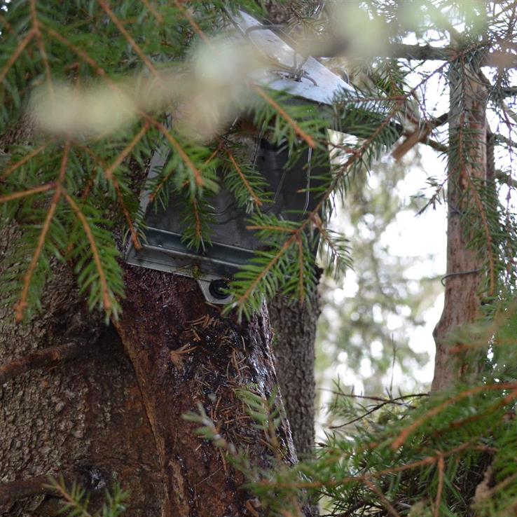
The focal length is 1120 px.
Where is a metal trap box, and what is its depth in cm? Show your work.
Position in the image: (225, 204)
Edge pixels: (183, 273), (308, 59)
Span in pixels = √((308 - 183)² + (273 - 59)²) = 248 px
Real span ≈ 24.9 cm
Depth = focal length × real span / span in pixels = 1120 × 24.9 / 248 = 112.5 cm
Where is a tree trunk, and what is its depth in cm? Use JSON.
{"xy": [99, 427], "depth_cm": 124.0}
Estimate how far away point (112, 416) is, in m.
1.25
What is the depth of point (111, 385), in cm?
126.4
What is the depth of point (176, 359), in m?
1.15
